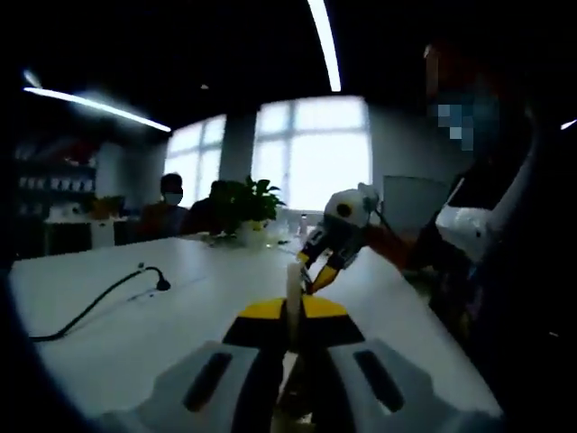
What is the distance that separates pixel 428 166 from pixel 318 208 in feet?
5.557

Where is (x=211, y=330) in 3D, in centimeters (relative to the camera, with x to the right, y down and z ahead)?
(-13.1, 18.6, 23.9)

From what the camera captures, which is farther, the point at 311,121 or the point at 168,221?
the point at 311,121

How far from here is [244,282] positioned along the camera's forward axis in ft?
1.518

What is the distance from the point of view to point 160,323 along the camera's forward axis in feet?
0.717

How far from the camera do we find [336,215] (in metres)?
0.310

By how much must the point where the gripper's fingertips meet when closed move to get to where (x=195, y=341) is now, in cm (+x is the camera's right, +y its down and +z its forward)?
(-14.2, 13.6, 7.8)

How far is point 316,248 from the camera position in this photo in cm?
30.5

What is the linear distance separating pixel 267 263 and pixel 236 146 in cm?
273.0

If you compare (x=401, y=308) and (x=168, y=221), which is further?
(x=168, y=221)

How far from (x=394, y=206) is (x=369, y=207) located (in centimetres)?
221.3

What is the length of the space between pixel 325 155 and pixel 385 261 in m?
2.081

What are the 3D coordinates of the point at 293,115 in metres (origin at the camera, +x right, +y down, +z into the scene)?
(-0.002, -1.527, 2.620)

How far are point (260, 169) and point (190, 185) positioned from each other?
1500 mm

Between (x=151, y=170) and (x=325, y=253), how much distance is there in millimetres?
4632

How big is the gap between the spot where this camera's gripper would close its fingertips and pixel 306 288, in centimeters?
14.2

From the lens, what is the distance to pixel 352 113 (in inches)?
92.86

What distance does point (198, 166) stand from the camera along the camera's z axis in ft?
10.253

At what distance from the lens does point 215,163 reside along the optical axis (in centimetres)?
301.5

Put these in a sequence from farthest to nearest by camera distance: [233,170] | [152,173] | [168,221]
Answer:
[152,173], [233,170], [168,221]

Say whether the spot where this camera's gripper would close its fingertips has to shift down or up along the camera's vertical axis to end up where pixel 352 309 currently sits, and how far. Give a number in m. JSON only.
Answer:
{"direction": "down", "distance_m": 0.139}

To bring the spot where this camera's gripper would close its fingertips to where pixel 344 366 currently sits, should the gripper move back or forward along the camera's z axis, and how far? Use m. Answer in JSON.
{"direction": "back", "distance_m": 0.081}

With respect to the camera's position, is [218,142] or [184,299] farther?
[218,142]

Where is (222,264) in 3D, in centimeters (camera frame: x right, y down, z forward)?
(-24.6, 17.3, 60.3)

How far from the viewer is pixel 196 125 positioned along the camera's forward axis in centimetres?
317.8

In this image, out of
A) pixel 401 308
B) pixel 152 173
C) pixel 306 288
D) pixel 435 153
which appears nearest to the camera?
pixel 306 288

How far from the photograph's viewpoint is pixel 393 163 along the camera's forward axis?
2217 millimetres
